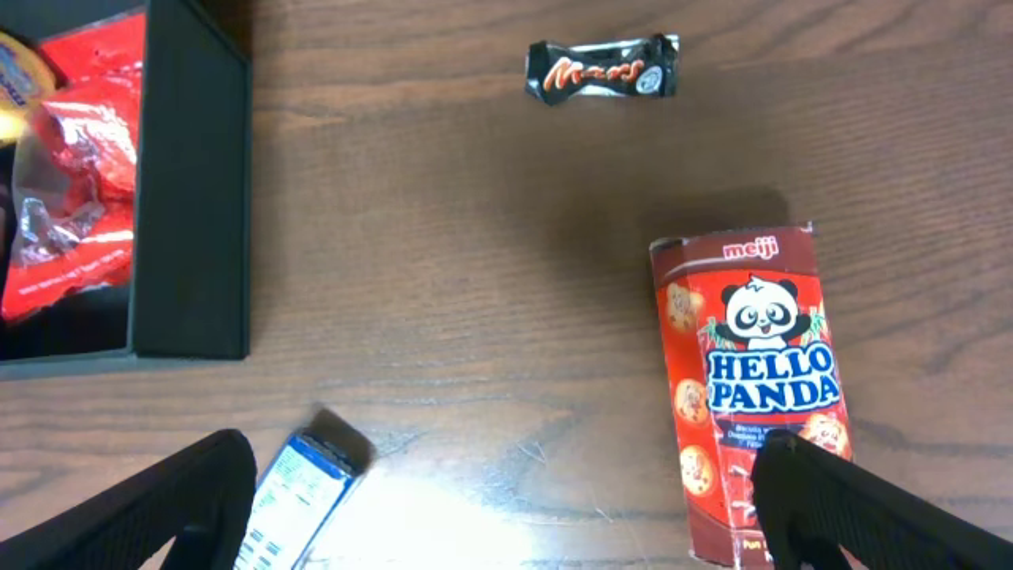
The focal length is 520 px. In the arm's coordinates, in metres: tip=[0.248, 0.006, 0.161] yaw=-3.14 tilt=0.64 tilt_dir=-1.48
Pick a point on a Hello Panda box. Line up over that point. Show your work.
Hello Panda box: at (754, 380)
Spot straight below the gripper: (524, 419)
Gap right in the picture ≈ 0.100 m
Gap up in the picture ≈ 0.019 m
Picture right, in the arm's axes = (cos(yaw), sin(yaw)) = (cos(-3.14), sin(-3.14)) = (-1.000, -0.002)
Picture up, in the arm's axes = (-sin(yaw), cos(yaw)) = (0.002, -1.000)
Move = gap right × picture right + gap up × picture up = 0.100 × (-1.000, -0.002) + 0.019 × (0.002, -1.000) = (-0.100, -0.019) m
Target = tip + move = (0.248, 0.006) + (-0.100, -0.019) = (0.148, -0.013) m
Length of the move = √((-0.100)² + (-0.019)²) = 0.102 m
Lined up before the move (within 0.02 m)? 0.102 ≥ 0.02, so no
